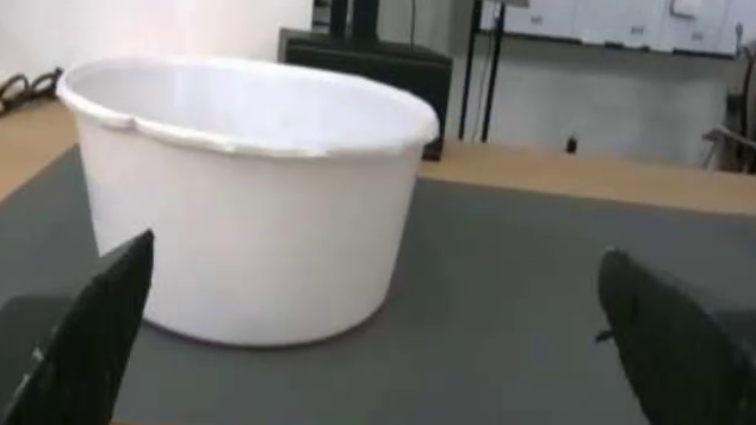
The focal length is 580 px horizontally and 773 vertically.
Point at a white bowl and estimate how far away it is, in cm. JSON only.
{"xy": [268, 175], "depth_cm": 26.6}
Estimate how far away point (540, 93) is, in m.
3.034
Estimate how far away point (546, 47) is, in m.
2.967
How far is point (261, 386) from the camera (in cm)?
28.8
